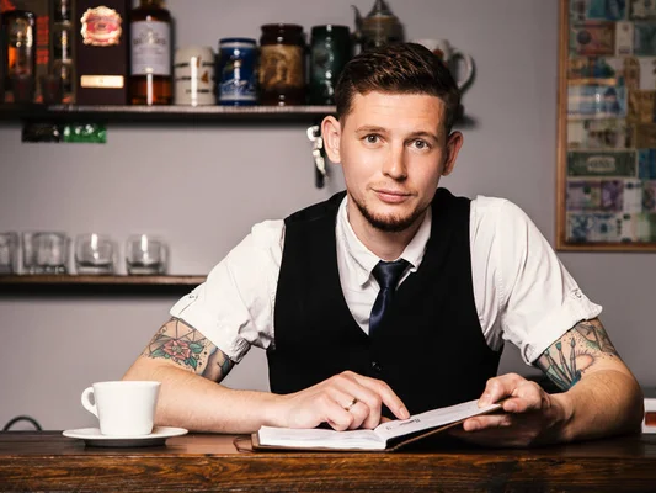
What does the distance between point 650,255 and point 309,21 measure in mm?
1272

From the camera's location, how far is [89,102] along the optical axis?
2.93m

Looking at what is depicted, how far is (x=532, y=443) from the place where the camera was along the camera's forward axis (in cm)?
136

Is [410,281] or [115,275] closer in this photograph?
[410,281]

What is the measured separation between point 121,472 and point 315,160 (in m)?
1.97

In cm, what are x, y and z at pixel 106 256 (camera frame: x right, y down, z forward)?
(-65, 3, 298)

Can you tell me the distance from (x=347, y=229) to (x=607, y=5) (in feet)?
5.25

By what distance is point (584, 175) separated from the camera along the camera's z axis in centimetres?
313

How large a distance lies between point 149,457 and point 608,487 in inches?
21.4

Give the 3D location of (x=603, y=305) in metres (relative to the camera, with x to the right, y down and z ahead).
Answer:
(0.85, 0.18, 3.13)

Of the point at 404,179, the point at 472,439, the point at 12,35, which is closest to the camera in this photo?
the point at 472,439

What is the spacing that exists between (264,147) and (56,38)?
2.24 feet

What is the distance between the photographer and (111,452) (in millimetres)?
1232

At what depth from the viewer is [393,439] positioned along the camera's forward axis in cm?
123

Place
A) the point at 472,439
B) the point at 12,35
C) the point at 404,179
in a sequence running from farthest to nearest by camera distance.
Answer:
the point at 12,35 → the point at 404,179 → the point at 472,439

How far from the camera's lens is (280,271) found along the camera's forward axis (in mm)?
1927

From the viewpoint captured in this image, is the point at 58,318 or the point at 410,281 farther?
the point at 58,318

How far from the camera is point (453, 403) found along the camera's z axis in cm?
192

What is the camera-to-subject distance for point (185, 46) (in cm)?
308

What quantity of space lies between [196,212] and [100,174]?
32 centimetres

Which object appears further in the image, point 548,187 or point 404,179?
point 548,187

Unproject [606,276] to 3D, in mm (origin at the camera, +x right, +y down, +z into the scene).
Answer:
(858, 93, 3135)

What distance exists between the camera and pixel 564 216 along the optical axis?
3.12 meters
